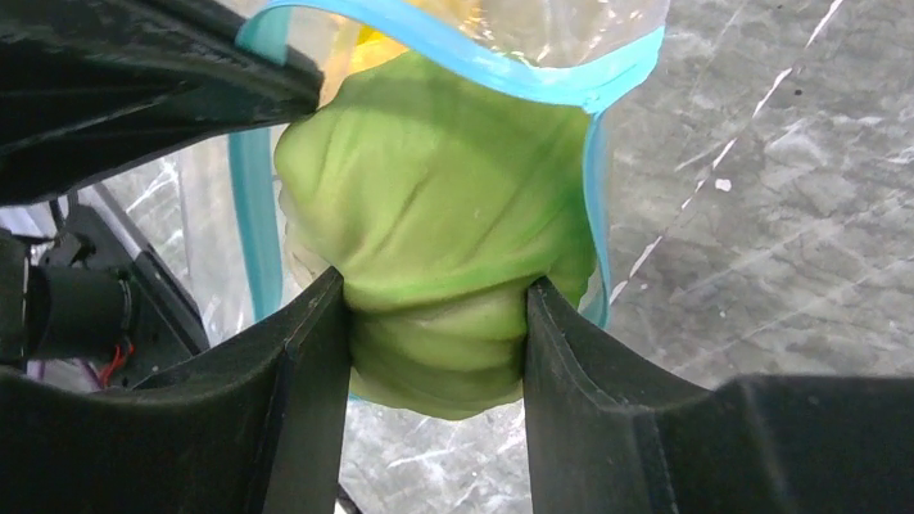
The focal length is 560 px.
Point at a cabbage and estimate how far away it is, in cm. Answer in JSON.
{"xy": [430, 165], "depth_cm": 11.7}
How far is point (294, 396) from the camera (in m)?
0.085
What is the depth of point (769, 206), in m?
0.254
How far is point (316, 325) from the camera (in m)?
0.101
